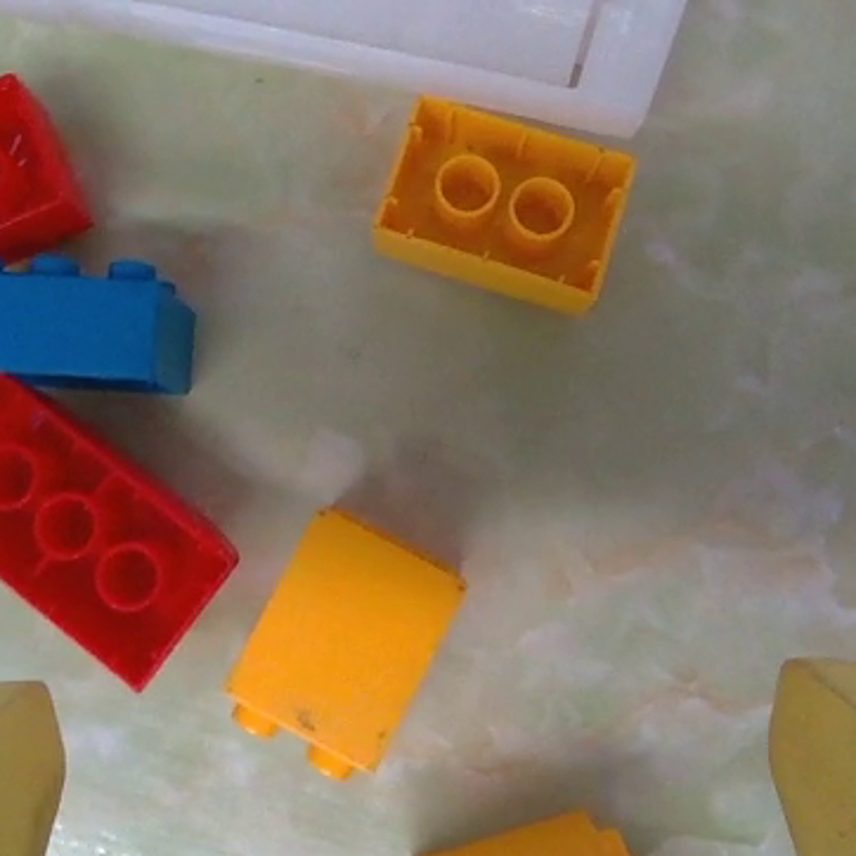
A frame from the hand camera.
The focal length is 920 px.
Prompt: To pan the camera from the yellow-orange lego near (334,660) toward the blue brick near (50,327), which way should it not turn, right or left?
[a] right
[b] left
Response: [a]

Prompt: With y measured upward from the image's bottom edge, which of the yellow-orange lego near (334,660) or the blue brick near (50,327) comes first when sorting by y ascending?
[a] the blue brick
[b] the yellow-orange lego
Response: [b]

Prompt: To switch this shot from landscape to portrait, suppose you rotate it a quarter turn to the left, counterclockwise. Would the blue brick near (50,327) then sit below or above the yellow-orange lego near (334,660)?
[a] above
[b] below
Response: [b]

